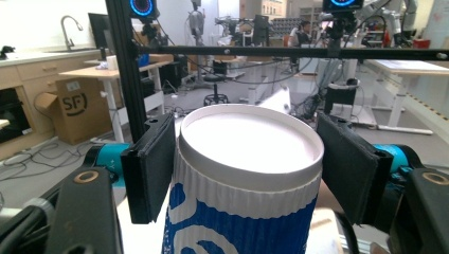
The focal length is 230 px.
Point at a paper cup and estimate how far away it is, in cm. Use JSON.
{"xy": [247, 175], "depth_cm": 6.8}
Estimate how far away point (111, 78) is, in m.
1.908
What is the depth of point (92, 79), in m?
2.302
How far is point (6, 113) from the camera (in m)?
2.089
